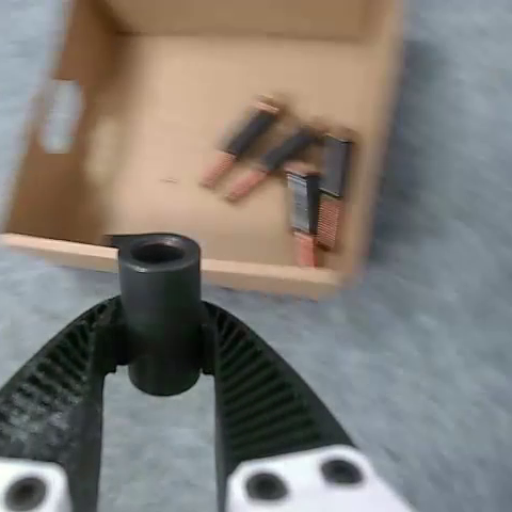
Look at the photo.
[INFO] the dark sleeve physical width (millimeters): 20
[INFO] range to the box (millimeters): 329
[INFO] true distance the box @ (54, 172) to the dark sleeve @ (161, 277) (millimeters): 240
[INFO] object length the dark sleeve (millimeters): 43
